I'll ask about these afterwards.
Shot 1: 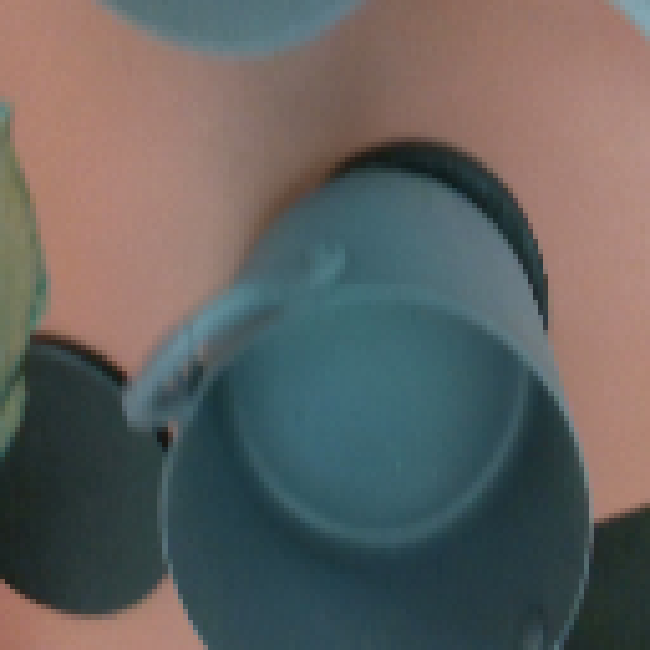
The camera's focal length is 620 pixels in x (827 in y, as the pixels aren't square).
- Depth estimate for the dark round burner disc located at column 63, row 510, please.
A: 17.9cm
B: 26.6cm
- B
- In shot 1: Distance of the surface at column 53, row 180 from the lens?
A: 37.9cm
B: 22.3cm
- B
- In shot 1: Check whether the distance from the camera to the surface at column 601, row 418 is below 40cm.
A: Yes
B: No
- A
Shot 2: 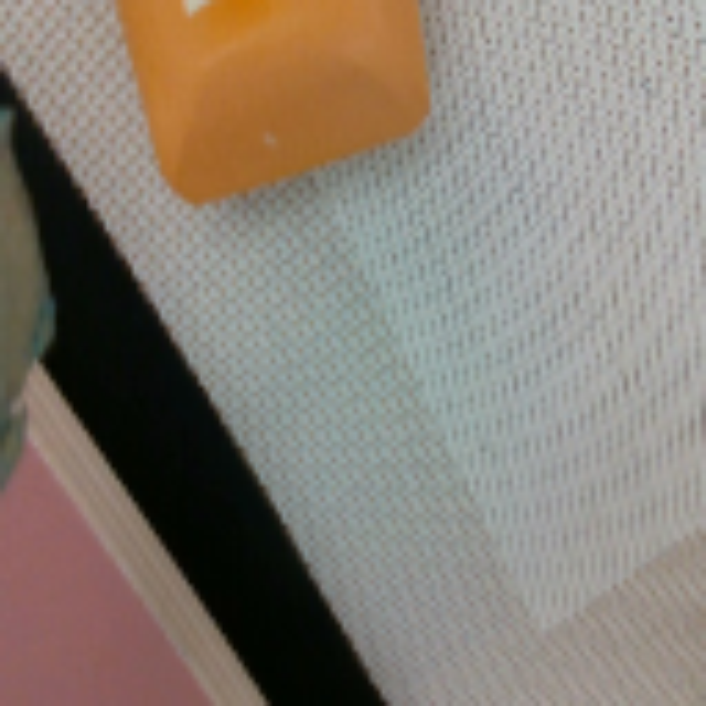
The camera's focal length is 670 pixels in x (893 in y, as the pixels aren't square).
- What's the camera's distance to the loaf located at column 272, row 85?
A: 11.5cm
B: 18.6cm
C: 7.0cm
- A
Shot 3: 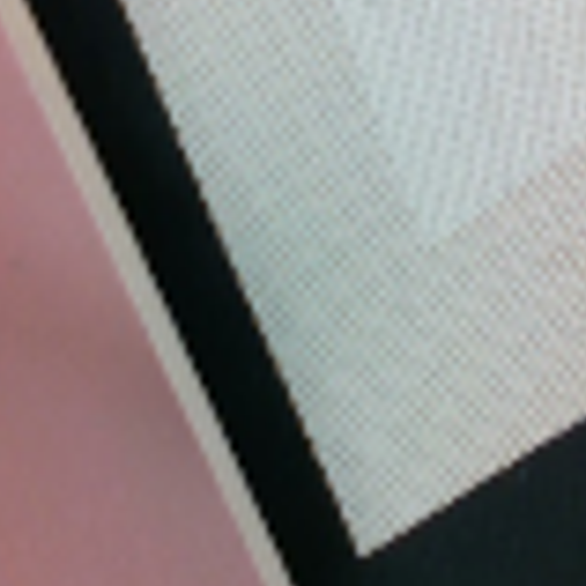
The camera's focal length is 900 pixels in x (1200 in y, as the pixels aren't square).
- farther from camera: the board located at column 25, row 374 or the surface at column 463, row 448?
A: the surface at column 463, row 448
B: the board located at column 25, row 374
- A
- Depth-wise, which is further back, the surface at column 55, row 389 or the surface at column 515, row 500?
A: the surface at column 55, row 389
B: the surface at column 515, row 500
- B
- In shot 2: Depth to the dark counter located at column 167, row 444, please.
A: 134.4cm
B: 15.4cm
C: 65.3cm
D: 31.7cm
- B
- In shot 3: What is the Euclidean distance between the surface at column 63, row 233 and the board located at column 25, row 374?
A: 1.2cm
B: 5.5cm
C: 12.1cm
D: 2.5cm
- D
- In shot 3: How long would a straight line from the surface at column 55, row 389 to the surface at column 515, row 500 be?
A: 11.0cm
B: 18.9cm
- A
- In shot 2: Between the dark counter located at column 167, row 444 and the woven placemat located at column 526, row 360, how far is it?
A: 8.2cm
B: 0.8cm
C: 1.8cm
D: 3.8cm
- A
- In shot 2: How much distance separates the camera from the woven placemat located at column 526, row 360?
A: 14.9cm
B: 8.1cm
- A
